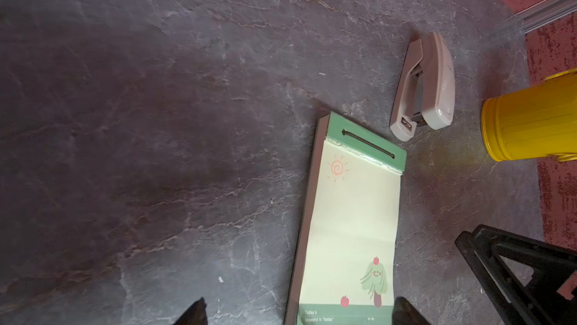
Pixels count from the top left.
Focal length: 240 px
Q: The green strip at pixel (345, 131) closer than 20 centimetres to the fingertips?
[1] No [2] Yes
A: 2
Q: What's the sideways correction so the jaws line up with the pale green page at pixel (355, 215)?
[1] left: 4 centimetres [2] right: 4 centimetres
A: 2
Q: Check whether the orange sun doodle sits less than 8 centimetres away from the jaw tips.
[1] No [2] Yes
A: 1
Q: how far in front of the tool tip is the pale green page, along the approach
[1] 9 centimetres [2] 5 centimetres [3] 16 centimetres [4] 27 centimetres
A: 1
